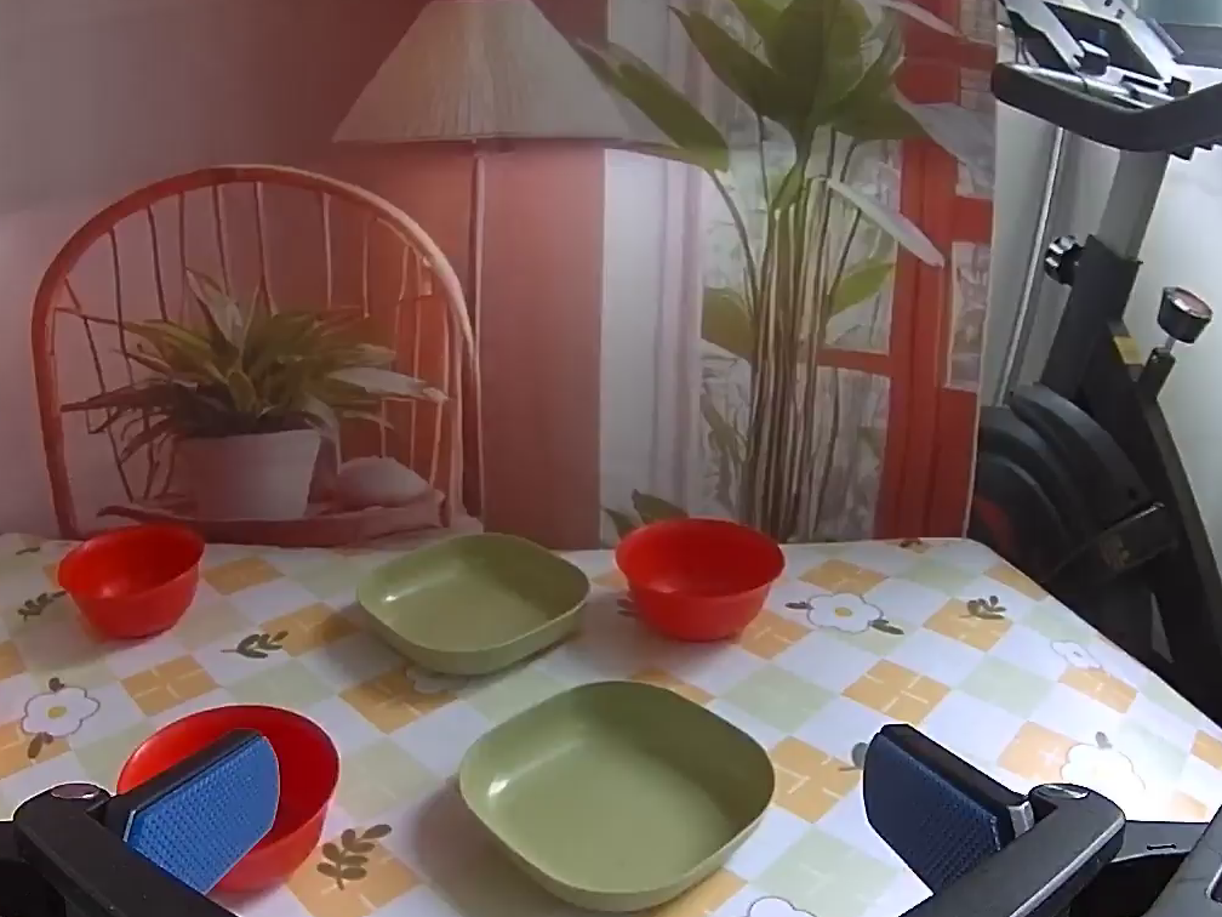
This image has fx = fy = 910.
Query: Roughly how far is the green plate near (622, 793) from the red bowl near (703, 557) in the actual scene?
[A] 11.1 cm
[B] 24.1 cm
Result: B
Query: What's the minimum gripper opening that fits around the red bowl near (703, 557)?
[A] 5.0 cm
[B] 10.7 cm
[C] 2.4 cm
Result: B
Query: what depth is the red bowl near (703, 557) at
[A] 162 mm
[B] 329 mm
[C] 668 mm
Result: C
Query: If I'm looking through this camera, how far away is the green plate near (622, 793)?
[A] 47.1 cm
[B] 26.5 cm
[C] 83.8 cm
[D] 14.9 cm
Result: A
